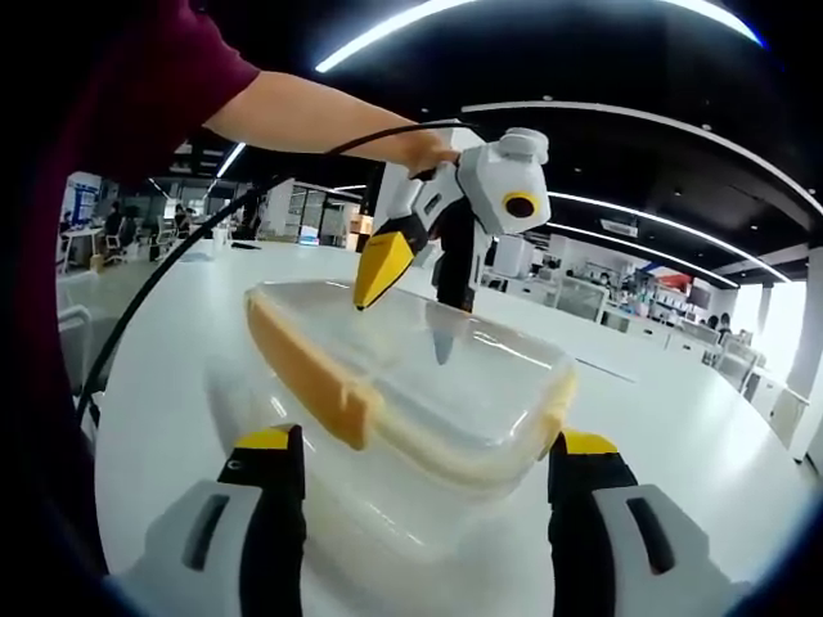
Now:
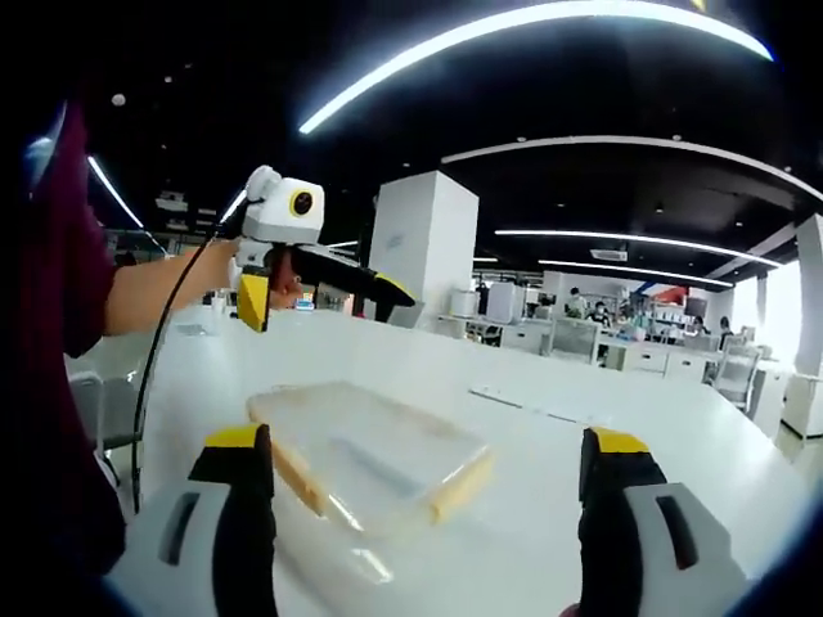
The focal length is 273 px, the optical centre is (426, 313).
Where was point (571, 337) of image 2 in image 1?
[575, 300]
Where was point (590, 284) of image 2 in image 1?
[596, 254]
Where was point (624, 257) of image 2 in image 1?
[634, 233]
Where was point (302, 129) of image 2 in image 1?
[319, 67]
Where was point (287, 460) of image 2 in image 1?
[310, 356]
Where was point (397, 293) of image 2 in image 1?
moved
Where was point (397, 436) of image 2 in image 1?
[461, 337]
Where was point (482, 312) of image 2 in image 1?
[489, 264]
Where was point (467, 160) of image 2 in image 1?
[488, 111]
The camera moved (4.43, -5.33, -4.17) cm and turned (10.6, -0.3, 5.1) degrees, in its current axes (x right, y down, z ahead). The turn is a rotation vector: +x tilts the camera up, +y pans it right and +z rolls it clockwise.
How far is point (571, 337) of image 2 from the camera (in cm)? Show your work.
In image 1: (575, 300)
Lens distortion: too large to triangulate
Estimated depth: about 206.9 cm
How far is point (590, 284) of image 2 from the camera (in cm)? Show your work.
In image 1: (596, 254)
Lens distortion: too large to triangulate
Estimated depth: about 560.1 cm
